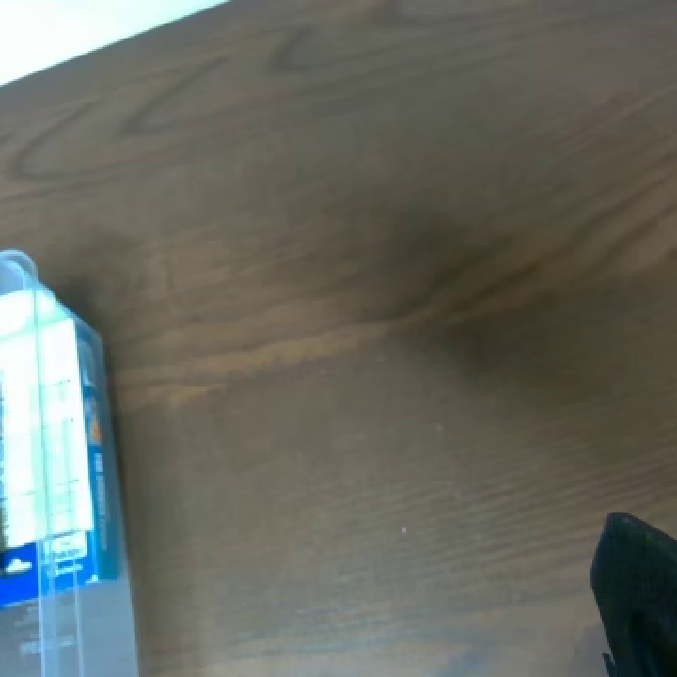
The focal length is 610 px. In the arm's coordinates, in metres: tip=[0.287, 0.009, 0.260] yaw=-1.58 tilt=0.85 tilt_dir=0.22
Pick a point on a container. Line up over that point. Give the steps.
Container: at (61, 632)
Spot straight below the gripper: (414, 582)
Offset right in the picture ~ -0.189 m
Offset up in the picture ~ -0.028 m
Picture right, in the arm's axes = (cos(yaw), sin(yaw)) = (cos(-1.58), sin(-1.58)) = (-0.009, -1.000)
Picture up, in the arm's axes = (-sin(yaw), cos(yaw)) = (1.000, -0.009)
Move = offset right * picture right + offset up * picture up = -0.189 * (-0.009, -1.000) + (-0.028) * (1.000, -0.009) = (-0.026, 0.189) m
New position = tip + move = (0.287, 0.009) + (-0.026, 0.189) = (0.261, 0.198) m
Length of the move = sqrt((-0.026)**2 + 0.189**2) = 0.191 m
Lined up before the move (within 0.02 m)? 0.191 >= 0.02, so no
